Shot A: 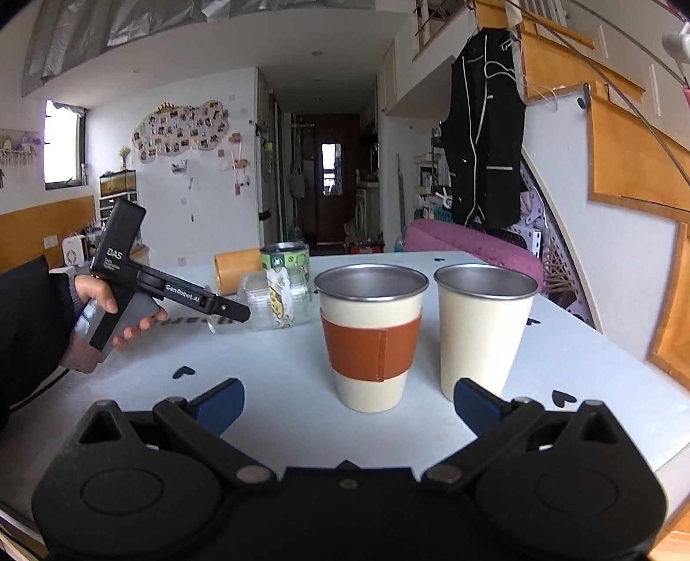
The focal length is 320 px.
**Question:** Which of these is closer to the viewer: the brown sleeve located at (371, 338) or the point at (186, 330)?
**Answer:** The brown sleeve located at (371, 338).

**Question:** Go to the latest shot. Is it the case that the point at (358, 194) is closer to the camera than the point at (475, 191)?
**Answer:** No.

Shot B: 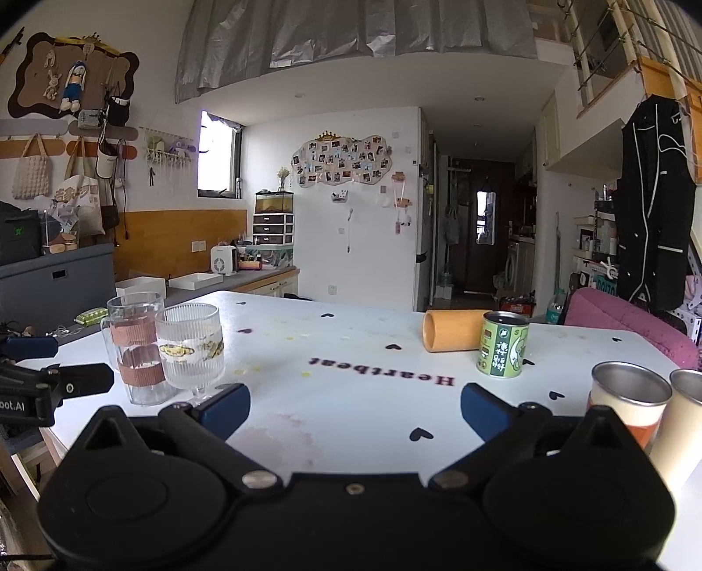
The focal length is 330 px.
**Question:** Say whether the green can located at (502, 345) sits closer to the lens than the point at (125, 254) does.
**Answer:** Yes.

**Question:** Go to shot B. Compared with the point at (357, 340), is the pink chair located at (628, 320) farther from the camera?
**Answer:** Yes.

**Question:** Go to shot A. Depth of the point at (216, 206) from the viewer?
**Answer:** About 101.9 inches.

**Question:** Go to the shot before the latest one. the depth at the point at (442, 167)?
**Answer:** About 64.5 inches.

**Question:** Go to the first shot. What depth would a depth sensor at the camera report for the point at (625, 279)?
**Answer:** About 17.5 inches.

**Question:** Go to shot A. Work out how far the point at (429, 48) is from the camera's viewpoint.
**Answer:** About 49.0 inches.

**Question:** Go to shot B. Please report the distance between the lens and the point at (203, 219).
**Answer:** About 100.5 inches.

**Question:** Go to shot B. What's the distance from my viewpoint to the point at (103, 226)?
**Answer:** About 61.2 inches.

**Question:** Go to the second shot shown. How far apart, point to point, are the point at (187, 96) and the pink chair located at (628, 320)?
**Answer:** About 115.1 inches.

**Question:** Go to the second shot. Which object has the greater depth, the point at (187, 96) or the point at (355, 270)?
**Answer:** The point at (355, 270).

